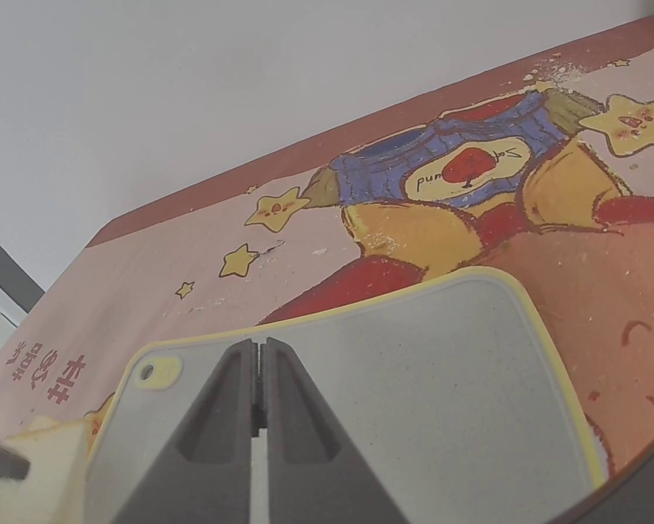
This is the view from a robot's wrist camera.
What's the depth of point (345,362) in this frame? [m] Round it.
Approx. 0.15 m
For this image, determine the depth of point (177,322). [m] Round it.
Approx. 0.23 m
Estimate how far from the lens point (537,162) is. [m] Round it.
Approx. 0.18 m
Camera distance of point (201,326)? [m] Round it.
Approx. 0.22 m
Give me the range from the camera to point (404,47). [m] Round it.
Approx. 0.29 m
For this image, determine the depth of point (271,181). [m] Round it.
Approx. 0.34 m
distance camera point (155,188)
[m] Round it.
Approx. 0.48 m
Point (201,326) from point (155,188), distance? [m] Round it.
Approx. 0.38 m
